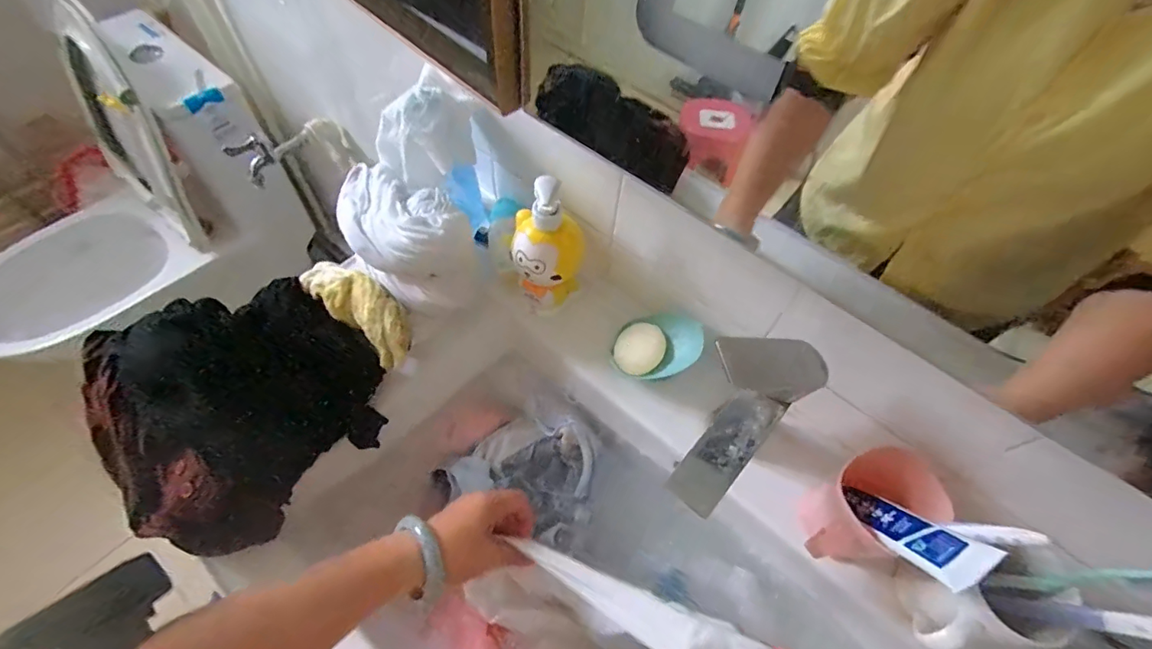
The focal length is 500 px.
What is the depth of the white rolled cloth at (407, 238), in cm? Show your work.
Edge pixels: (344, 179), (474, 296)
True span ≈ 19.5 cm
Apparent span = √((474 − 344)² + (296 − 179)²) = 175 px
Depth = focal length × true span ÷ apparent span = 500 × 19.5 ÷ 175 = 55.7 cm
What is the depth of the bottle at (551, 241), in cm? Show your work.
Edge pixels: (557, 179), (537, 306)
True span ≈ 14.1 cm
Apparent span = √((557 − 537)² + (306 − 179)²) = 129 px
Depth = focal length × true span ÷ apparent span = 500 × 14.1 ÷ 129 = 54.7 cm
